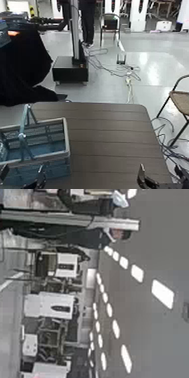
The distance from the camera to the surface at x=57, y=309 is 6.14 meters.
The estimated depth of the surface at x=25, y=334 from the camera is 6.21 meters.
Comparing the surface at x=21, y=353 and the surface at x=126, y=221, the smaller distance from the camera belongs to the surface at x=126, y=221.
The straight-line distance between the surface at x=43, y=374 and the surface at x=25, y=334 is 0.97 meters.
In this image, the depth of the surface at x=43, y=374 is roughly 6.39 meters.
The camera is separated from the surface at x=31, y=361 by 6.65 meters.
